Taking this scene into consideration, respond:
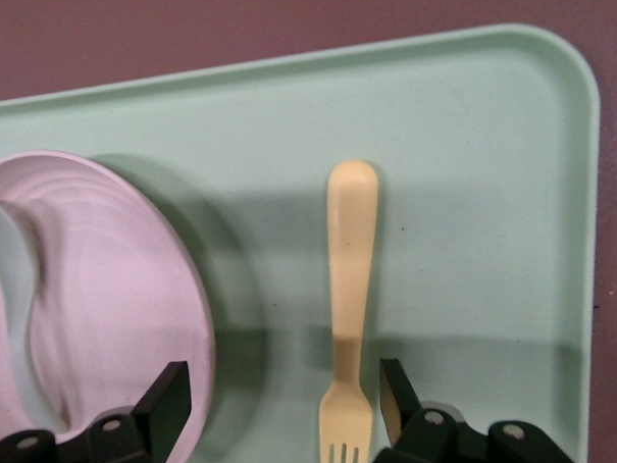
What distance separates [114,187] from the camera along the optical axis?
20.9 cm

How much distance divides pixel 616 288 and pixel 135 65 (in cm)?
25.1

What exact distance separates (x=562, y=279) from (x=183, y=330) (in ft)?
0.61

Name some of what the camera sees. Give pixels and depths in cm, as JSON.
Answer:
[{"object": "fork", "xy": [351, 281], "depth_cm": 17.8}, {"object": "plate", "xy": [115, 292], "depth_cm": 22.8}]

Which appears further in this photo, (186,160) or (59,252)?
(59,252)

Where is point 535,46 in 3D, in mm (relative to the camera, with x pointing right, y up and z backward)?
(85, 70, -146)

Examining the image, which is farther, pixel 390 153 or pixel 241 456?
pixel 241 456

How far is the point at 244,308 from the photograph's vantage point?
0.20 metres

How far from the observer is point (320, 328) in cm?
19.3

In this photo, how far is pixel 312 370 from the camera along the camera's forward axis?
0.20 metres

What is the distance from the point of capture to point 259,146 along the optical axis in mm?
193

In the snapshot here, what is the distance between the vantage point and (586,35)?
0.15m

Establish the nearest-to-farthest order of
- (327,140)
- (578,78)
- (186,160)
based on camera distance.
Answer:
(578,78) < (327,140) < (186,160)

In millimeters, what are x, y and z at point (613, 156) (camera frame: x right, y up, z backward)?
(118, 29, -151)

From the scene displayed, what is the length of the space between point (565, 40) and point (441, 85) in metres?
0.05

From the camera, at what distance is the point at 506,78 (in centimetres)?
15.6

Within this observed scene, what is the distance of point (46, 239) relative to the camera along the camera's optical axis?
0.789ft

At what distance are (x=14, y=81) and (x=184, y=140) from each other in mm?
129
